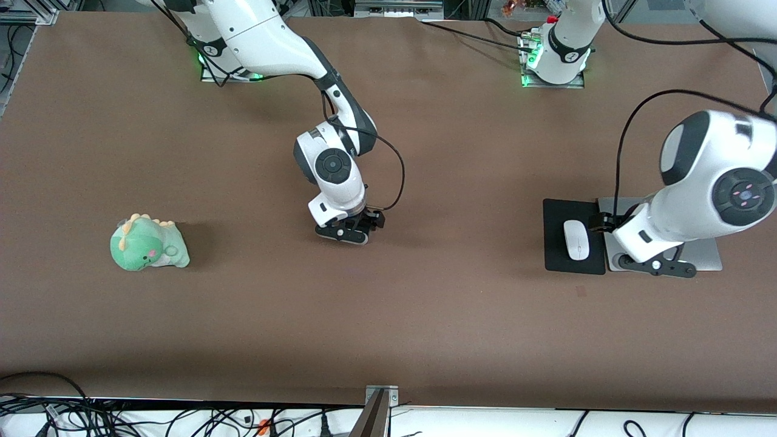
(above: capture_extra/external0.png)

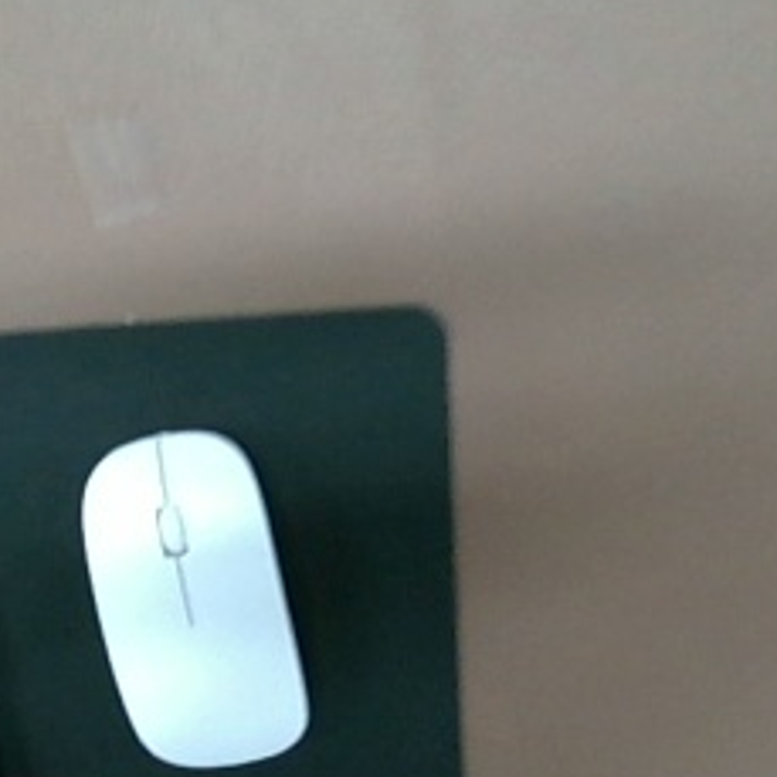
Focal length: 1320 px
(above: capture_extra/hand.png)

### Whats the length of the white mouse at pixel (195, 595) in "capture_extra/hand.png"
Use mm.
It comes to about 112mm.

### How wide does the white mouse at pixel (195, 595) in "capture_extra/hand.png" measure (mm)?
My estimate is 57mm.

